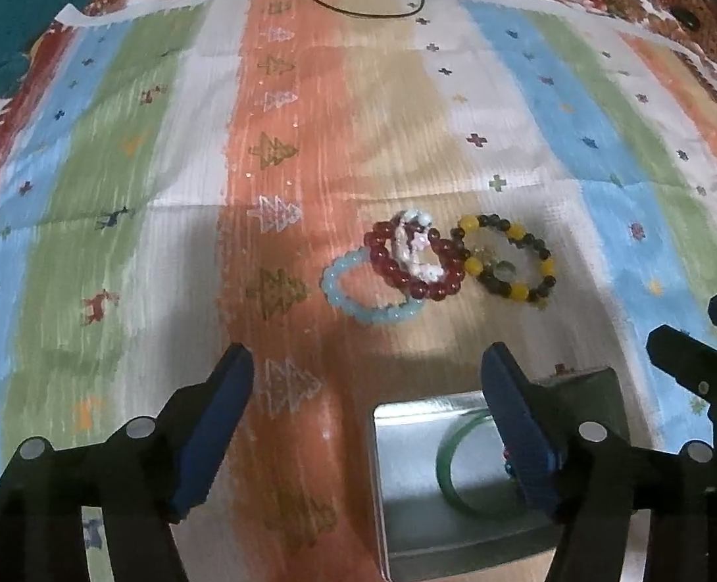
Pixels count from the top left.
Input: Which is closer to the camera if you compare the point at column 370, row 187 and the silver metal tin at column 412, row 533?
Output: the silver metal tin at column 412, row 533
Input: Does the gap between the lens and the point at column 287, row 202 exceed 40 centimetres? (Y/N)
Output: N
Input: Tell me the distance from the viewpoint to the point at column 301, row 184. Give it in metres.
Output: about 0.313 metres
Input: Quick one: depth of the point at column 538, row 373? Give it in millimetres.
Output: about 259 millimetres
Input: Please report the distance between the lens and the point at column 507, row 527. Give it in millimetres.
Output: about 211 millimetres
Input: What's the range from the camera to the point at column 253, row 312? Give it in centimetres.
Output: about 26.1 centimetres
